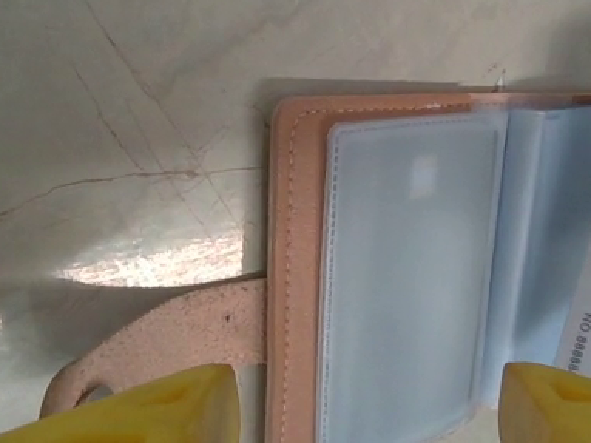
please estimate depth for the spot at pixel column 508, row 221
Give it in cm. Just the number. 17.1
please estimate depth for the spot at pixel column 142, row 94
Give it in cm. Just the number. 11.7
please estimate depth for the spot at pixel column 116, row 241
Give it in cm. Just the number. 12.4
